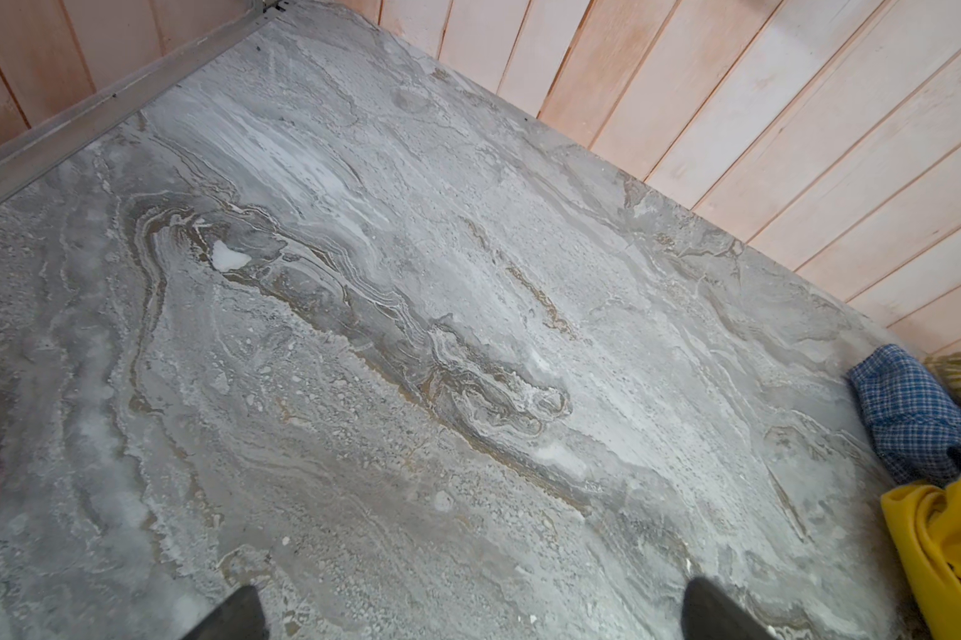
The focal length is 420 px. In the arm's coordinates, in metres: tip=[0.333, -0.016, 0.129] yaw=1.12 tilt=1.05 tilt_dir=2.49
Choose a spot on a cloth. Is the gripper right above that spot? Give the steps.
Cloth: at (925, 437)
Going straight down, the gripper lands at: (381, 625)
Offset right in the picture: about 0.411 m
Offset up in the picture: about 0.121 m
Picture right, in the arm's axes = (cos(yaw), sin(yaw)) = (cos(1.12), sin(1.12)) = (0.436, 0.900)
Picture up, in the arm's axes = (-sin(yaw), cos(yaw)) = (-0.900, 0.436)
Move = offset right * picture right + offset up * picture up = 0.411 * (0.436, 0.900) + 0.121 * (-0.900, 0.436) = (0.070, 0.423) m
New position = tip + move = (0.333, -0.016) + (0.070, 0.423) = (0.403, 0.407) m
Distance to move = sqrt(0.070^2 + 0.423^2) = 0.429 m
Lined up (within 0.02 m)? 0.429 >= 0.02, so no
